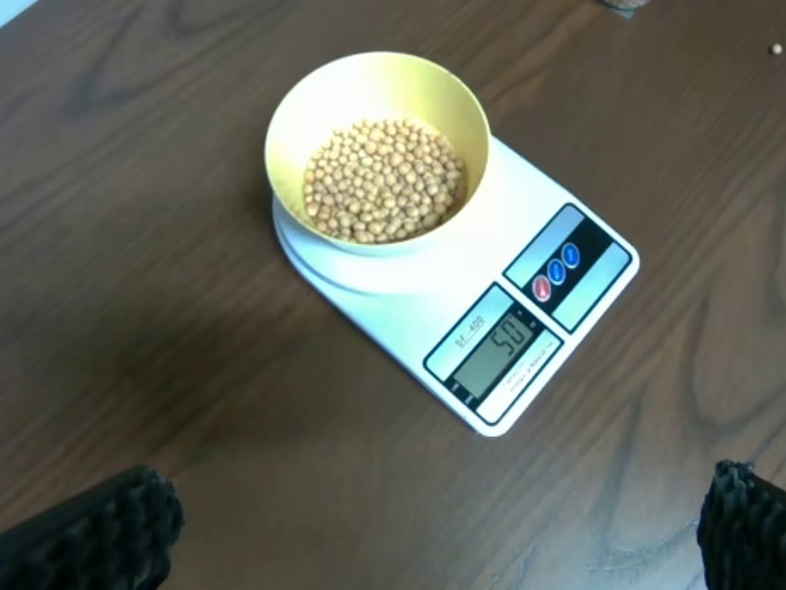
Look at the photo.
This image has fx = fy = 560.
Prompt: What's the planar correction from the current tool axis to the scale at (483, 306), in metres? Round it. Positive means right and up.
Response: 0.02, -0.07

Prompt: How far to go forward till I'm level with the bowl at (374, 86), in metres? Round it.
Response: 0.28

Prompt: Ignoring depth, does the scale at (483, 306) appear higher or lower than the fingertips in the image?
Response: higher

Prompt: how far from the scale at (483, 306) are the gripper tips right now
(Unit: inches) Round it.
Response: 9

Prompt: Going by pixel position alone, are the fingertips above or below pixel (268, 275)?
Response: below

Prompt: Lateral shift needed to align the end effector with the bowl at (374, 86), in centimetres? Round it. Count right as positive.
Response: -4

